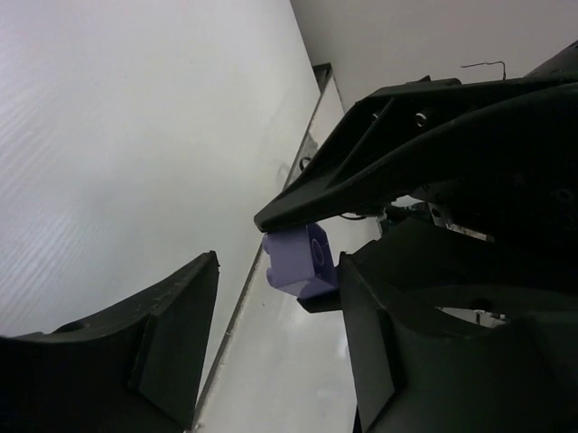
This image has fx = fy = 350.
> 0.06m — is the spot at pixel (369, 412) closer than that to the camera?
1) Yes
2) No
2
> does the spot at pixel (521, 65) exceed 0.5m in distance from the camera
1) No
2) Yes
2
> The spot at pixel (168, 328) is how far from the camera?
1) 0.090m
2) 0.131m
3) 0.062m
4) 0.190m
1
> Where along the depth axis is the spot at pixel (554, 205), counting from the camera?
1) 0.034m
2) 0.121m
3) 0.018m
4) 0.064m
2
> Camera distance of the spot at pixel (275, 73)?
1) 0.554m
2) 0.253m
1
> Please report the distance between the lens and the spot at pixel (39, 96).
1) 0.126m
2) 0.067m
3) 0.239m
3
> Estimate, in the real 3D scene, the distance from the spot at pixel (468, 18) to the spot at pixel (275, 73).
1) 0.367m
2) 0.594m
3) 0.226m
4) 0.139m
1
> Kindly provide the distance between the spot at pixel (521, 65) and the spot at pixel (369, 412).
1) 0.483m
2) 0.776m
2
